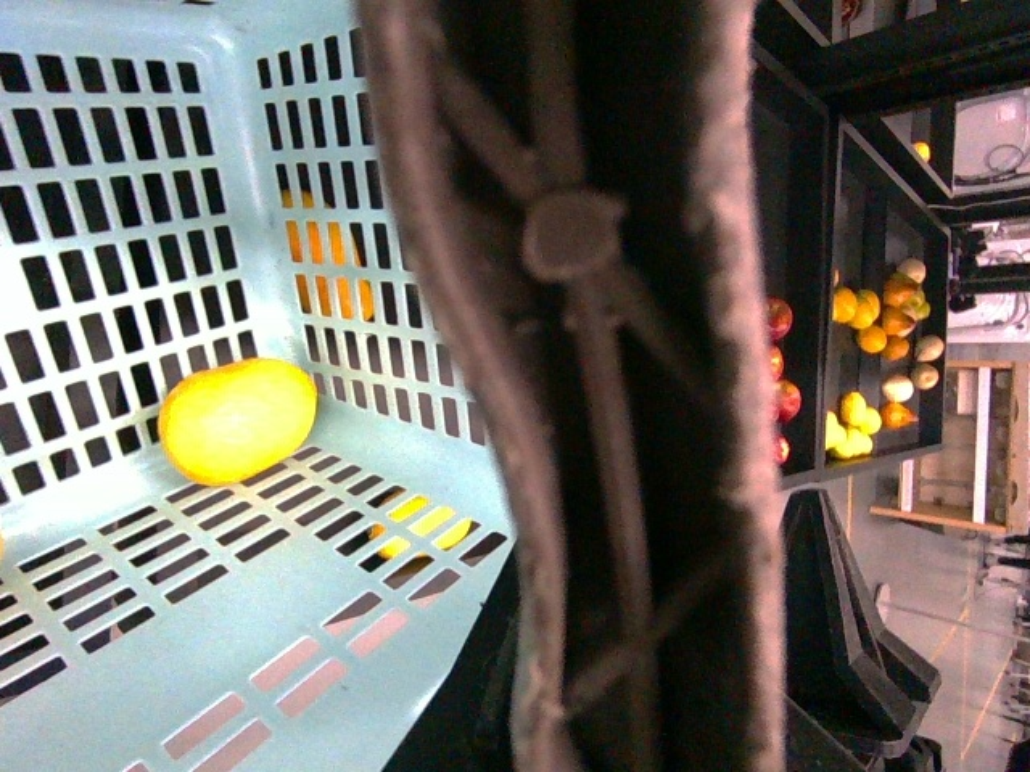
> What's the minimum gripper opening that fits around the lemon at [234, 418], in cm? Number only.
7.2
